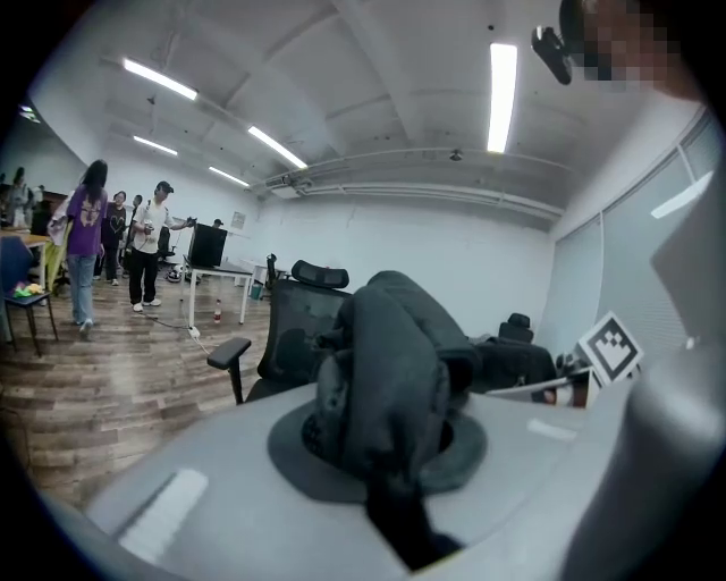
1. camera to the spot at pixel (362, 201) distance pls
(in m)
3.63 metres
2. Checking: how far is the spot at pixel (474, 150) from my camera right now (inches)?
62 inches
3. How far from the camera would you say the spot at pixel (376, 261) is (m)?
3.31 metres
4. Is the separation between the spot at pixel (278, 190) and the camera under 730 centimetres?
yep
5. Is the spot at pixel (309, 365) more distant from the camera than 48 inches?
nope
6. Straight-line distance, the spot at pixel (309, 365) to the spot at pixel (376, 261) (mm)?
2640 millimetres
